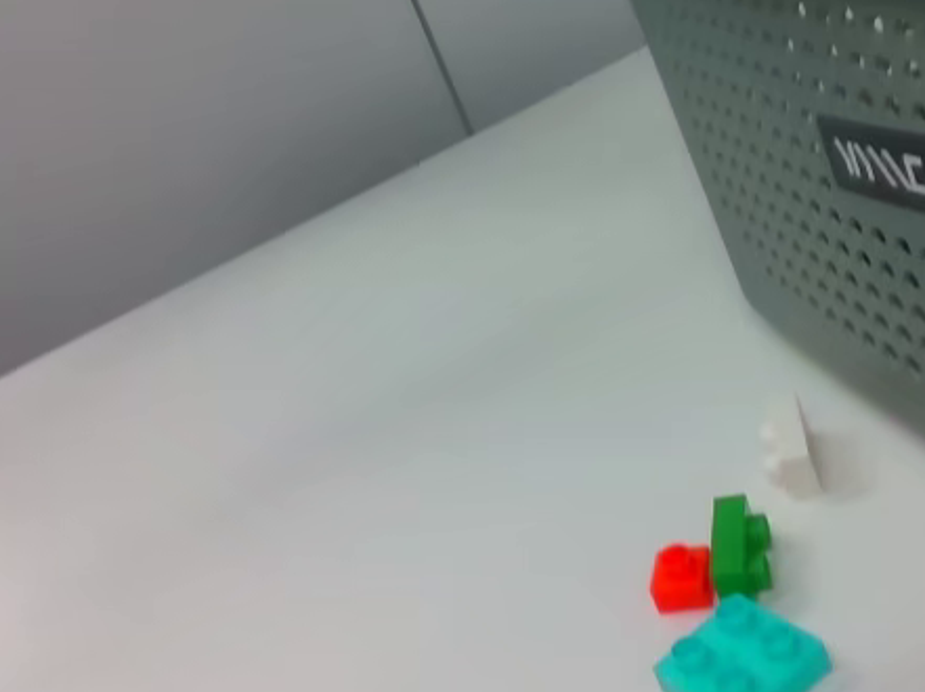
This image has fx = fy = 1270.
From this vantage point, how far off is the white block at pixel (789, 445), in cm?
Roughly 37.1 cm
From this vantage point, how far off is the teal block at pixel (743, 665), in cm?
Roughly 31.1 cm
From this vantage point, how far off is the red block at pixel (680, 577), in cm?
Roughly 34.5 cm
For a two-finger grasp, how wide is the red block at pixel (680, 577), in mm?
Roughly 16 mm
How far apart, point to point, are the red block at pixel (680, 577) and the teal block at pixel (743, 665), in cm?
Roughly 3.8 cm
